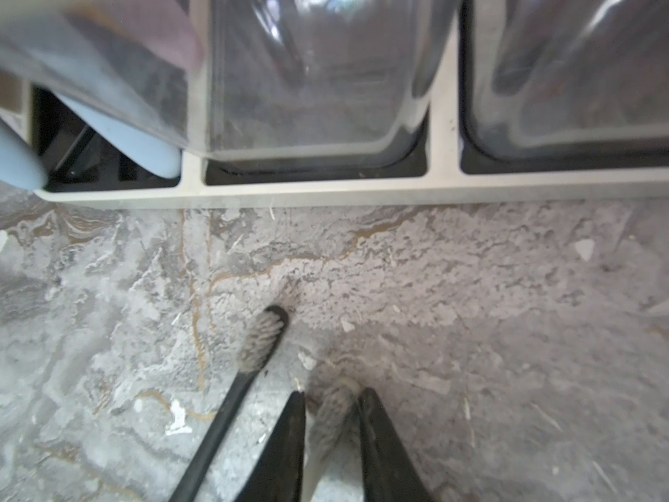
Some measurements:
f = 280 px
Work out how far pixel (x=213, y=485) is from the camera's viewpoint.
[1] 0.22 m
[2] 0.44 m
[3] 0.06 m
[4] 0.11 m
4
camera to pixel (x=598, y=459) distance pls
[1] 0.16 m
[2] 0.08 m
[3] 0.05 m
2
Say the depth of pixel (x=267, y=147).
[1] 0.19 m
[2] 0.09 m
2
